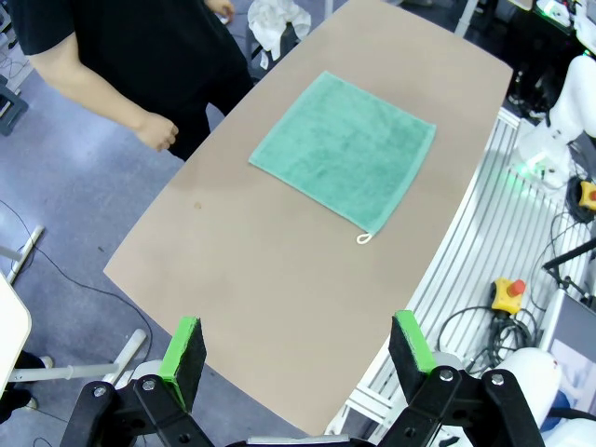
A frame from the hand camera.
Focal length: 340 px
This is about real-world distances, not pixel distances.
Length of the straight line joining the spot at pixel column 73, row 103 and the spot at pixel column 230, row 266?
2.27 m

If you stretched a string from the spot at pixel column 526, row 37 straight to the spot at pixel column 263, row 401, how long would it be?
2.16 m

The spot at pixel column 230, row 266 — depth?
0.70 m

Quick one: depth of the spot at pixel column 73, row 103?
2.02 m

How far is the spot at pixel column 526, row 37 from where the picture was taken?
1.39 m

